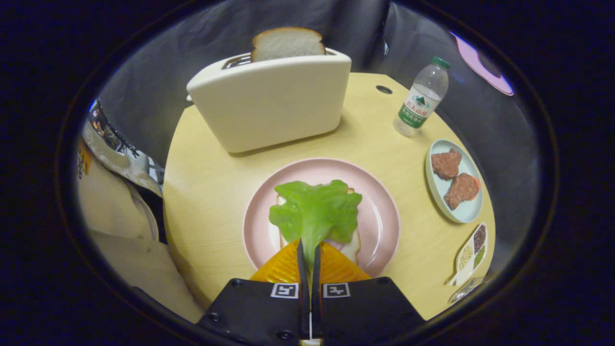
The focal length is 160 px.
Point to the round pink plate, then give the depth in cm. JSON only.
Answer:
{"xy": [379, 211], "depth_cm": 19.9}

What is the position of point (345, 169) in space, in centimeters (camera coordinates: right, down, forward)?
(4.5, -1.5, 21.0)

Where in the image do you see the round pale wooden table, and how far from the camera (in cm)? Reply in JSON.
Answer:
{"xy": [211, 182], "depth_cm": 22.9}

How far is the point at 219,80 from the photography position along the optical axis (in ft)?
0.366

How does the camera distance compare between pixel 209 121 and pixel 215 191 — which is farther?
pixel 215 191

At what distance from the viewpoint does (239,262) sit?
0.579ft

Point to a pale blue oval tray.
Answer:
(468,211)

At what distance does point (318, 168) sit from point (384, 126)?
198mm

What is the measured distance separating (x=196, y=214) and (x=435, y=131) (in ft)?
1.858

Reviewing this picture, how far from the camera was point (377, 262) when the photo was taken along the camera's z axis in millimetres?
166

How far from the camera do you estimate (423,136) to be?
0.289 m

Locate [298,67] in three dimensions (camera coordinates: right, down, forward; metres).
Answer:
(-0.015, -0.141, 0.130)

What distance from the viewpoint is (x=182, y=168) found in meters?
0.241

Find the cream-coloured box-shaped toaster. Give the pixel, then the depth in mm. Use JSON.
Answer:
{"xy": [274, 108], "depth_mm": 181}

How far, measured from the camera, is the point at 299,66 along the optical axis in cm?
12.9

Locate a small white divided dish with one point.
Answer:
[472, 254]

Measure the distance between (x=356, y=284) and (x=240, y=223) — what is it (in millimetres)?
189

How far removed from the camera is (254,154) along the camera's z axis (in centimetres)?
25.4

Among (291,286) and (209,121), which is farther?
(209,121)

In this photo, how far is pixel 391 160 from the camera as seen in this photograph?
0.843 feet

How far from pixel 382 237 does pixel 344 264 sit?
11.7 centimetres

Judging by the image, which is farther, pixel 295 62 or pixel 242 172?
pixel 242 172
